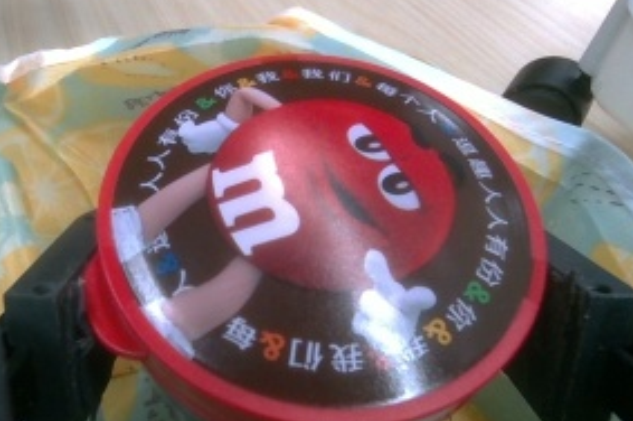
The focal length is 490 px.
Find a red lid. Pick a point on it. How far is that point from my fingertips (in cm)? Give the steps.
Where the fingertips would meet: pixel (290, 227), depth ≈ 11.2 cm
Red lid: pixel (316, 276), depth ≈ 6.2 cm
Ahead = object depth - fingertip depth = 6.2 - 11.2 = -5.0 cm
Right of the fingertips ≈ -0.1 cm
Down from the fingertips ≈ 0.3 cm
Total distance = √(ahead² + right² + down²) = √((-5.0)² + (-0.1)² + 0.3²) = 5.0 cm
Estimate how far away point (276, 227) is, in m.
0.066
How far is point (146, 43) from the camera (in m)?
0.173
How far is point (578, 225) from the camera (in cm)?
12.5
